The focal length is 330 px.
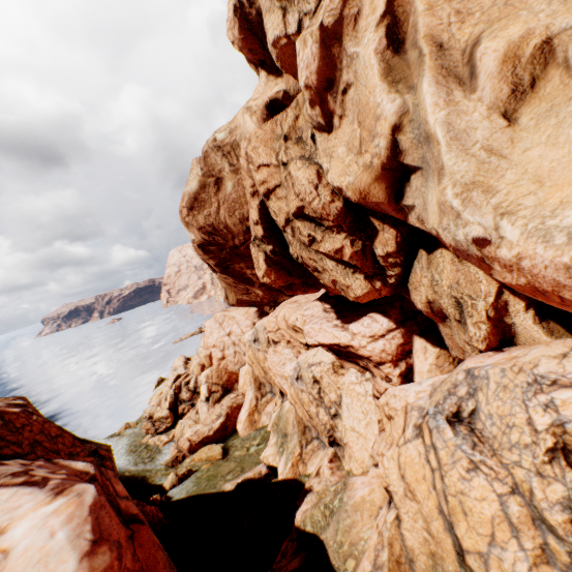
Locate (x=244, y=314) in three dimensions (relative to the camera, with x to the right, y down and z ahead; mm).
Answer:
(-4858, 3444, 39658)

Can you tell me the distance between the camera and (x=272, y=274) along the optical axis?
15.4 meters

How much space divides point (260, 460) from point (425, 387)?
20.0 metres

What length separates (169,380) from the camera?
46.8 metres

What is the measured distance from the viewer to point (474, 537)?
283 inches

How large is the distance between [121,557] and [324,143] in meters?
12.6

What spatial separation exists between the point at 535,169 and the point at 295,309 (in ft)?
59.7

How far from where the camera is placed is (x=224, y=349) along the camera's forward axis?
1636 inches

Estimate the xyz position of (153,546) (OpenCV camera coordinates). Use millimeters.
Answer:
(-4676, 9250, 11993)

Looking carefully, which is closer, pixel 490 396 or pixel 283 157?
pixel 490 396

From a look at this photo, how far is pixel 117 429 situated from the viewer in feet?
147

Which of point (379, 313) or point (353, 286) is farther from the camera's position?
point (379, 313)

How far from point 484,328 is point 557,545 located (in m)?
4.89

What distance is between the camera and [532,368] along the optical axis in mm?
7384

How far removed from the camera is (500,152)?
576 cm

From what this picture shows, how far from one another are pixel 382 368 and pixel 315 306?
20.0ft

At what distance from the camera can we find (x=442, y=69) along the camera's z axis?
6.75 metres

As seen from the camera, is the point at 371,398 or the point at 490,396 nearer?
the point at 490,396

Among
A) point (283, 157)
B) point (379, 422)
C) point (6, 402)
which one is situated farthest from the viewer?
point (6, 402)

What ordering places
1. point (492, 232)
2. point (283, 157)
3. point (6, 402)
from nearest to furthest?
point (492, 232), point (283, 157), point (6, 402)

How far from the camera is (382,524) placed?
10.2 m

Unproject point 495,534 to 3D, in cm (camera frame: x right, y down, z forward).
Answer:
(437, 516, 677)

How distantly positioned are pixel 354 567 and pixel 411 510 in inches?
125
